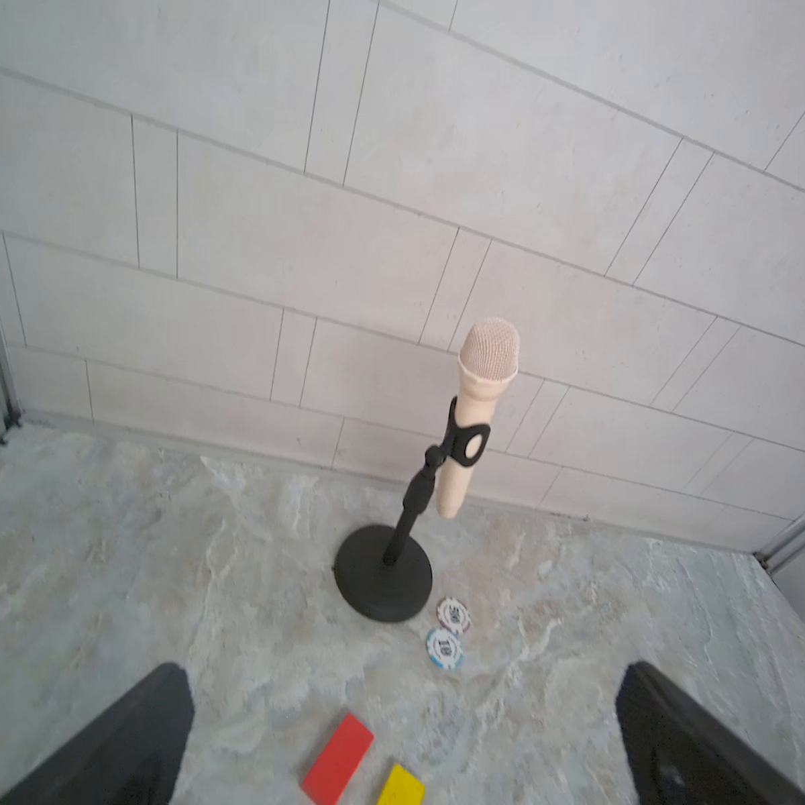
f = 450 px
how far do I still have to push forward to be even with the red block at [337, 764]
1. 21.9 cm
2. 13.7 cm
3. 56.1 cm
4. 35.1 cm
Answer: 2
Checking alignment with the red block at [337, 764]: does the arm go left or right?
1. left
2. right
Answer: 1
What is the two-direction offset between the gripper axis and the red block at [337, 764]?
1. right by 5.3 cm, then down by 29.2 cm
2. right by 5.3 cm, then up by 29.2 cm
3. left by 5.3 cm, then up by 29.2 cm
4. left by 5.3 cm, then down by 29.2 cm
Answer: 4
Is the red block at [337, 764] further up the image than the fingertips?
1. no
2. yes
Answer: 1
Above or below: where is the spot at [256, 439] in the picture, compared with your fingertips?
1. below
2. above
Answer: 2
